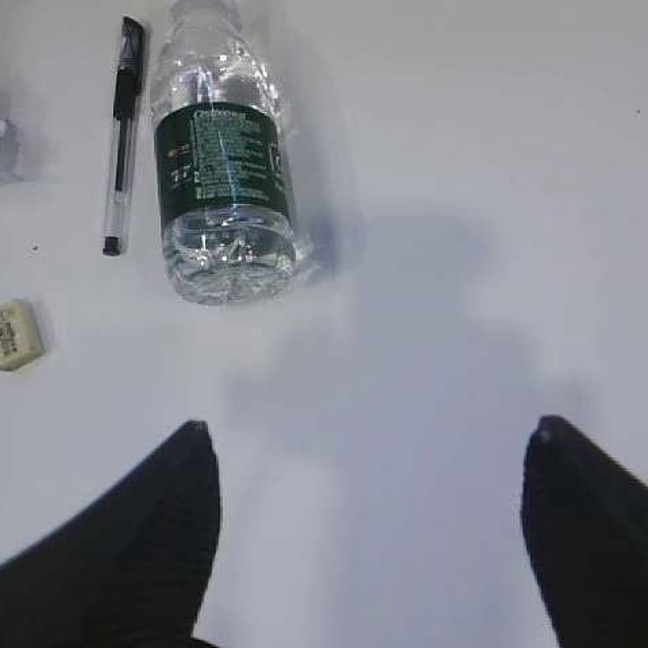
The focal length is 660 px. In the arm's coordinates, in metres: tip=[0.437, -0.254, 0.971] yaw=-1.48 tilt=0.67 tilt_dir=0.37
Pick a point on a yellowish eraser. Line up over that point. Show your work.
Yellowish eraser: pixel (11, 324)
Where the gripper would land: (447, 441)
Offset right in the picture ≈ -0.224 m
Offset up in the picture ≈ 0.062 m
Picture right, in the arm's axes = (cos(yaw), sin(yaw)) = (cos(-1.48), sin(-1.48)) = (0.091, -0.996)
Picture up, in the arm's axes = (-sin(yaw), cos(yaw)) = (0.996, 0.091)
Move = offset right · picture right + offset up · picture up = -0.224 · (0.091, -0.996) + 0.062 · (0.996, 0.091) = (0.041, 0.229) m
Goal = tip + move = (0.437, -0.254) + (0.041, 0.229) = (0.478, -0.025) m
Distance to move = √(0.041² + 0.229²) = 0.233 m
Lined up before the move (within 0.02 m)? 0.233 ≥ 0.02, so no
